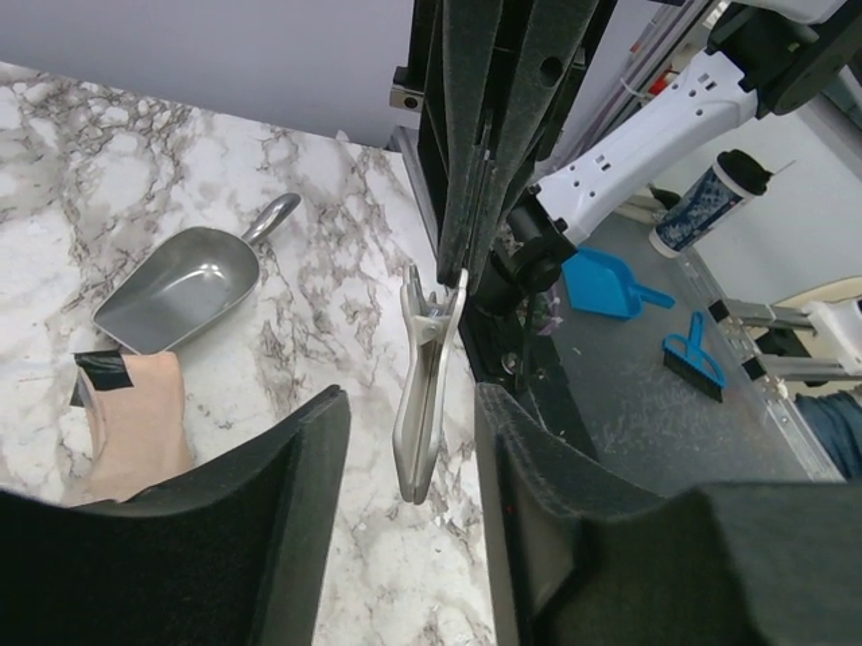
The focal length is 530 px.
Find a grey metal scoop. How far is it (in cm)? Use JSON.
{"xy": [205, 268], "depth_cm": 47.5}
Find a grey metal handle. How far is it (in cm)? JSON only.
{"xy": [276, 211], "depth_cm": 51.3}
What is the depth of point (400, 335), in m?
0.543
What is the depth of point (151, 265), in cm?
42.7
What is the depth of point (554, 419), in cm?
57.0
